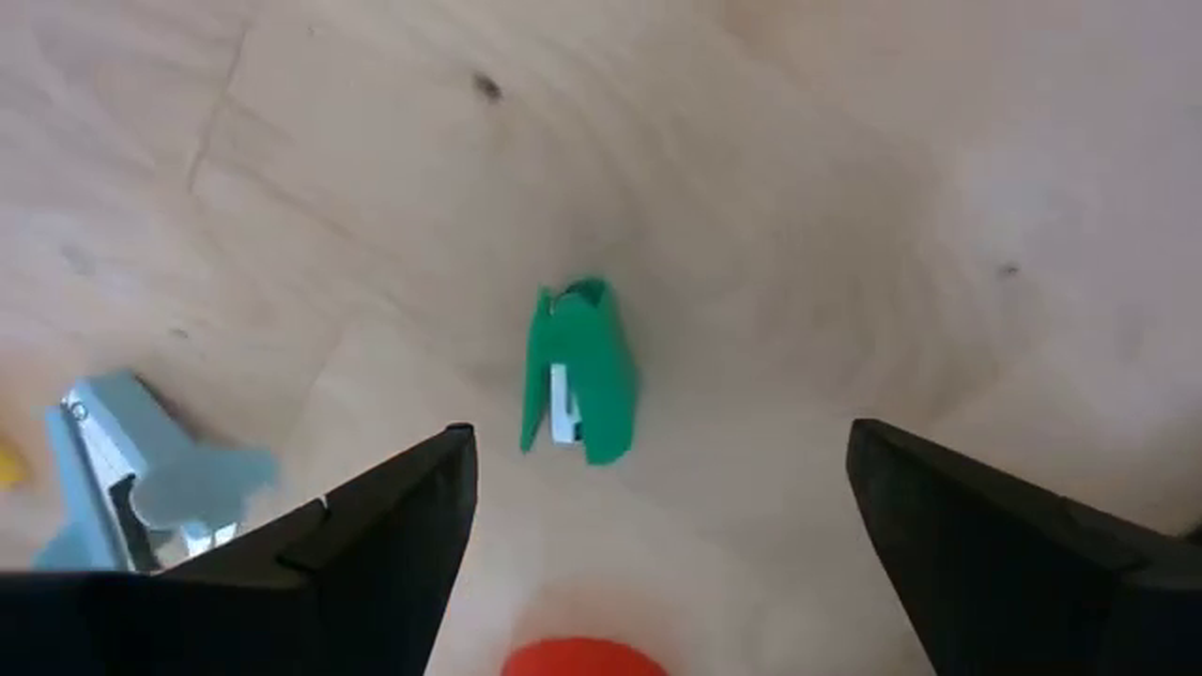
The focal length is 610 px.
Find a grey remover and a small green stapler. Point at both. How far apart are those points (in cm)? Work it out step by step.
Grey remover: pixel (130, 460), depth ≈ 14.6 cm
Small green stapler: pixel (575, 368), depth ≈ 12.5 cm
Offset in the image plane ≈ 11.3 cm
Depth offset = 14.6 - 12.5 = 2.1 cm
Straight-line distance = √(offset in the image plane² + depth offset²) = √(11.3² + 2.1²) = 11.5 cm
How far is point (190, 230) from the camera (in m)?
0.137
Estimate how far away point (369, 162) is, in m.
0.126
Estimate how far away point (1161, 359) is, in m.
0.123
